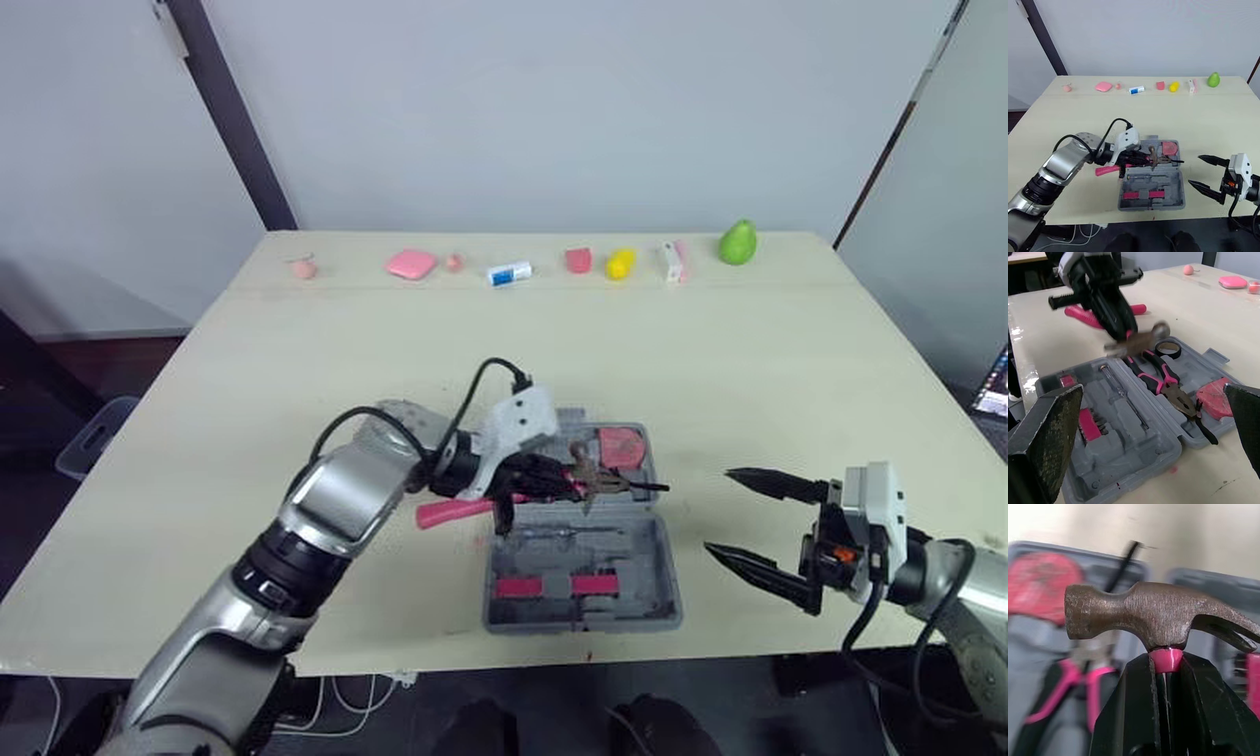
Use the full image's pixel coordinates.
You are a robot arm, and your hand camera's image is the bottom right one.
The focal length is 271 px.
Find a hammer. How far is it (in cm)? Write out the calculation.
Position in the image: (1154, 617)
Opposite edges: (1065, 617), (1246, 617)
Size in the image = 1246 - 1065 = 181 px
True size ~ 6.3 cm
Distance = focal length * true size / size in the image = 271 * 6.3 / 181 = 9.4 cm
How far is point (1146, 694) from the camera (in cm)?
7.0
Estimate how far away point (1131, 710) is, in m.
0.065
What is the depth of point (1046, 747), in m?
0.156
